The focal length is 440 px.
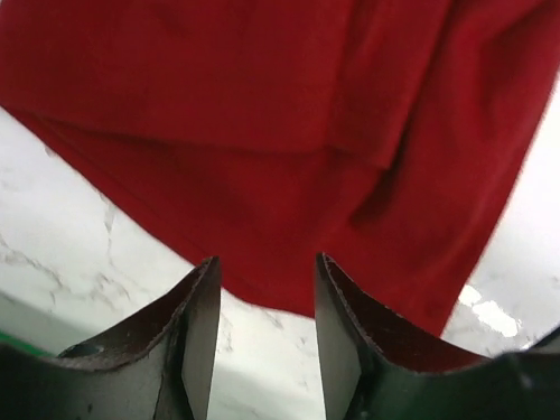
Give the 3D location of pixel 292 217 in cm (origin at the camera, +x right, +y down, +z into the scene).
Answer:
(0.6, 0.4, 20.6)

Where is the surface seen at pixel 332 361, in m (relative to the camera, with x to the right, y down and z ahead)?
(0.012, 0.036, 0.105)

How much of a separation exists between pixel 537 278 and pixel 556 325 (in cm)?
4.4

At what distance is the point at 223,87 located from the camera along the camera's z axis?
0.576ft

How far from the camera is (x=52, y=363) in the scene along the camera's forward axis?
40 millimetres

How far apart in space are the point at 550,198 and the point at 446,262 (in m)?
0.062

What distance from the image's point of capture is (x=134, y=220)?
0.199 m

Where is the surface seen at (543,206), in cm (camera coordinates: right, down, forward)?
(13.3, -0.2, 22.3)

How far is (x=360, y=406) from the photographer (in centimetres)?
7.3

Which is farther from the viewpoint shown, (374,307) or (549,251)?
(549,251)

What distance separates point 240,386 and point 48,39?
0.204 m

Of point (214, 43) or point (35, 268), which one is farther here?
point (35, 268)

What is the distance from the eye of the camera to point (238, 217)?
203 millimetres

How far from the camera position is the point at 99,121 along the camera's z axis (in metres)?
0.176

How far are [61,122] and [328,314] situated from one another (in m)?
0.133

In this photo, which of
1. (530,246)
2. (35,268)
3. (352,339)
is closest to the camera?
(352,339)

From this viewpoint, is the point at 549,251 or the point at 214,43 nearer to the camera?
the point at 214,43

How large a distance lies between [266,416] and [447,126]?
0.203m

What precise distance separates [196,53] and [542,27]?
129 mm

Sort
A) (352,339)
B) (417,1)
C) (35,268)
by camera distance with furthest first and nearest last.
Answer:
(35,268), (417,1), (352,339)

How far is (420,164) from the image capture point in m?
0.188

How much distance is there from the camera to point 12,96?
0.546ft

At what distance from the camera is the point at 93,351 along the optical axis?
7.0 cm
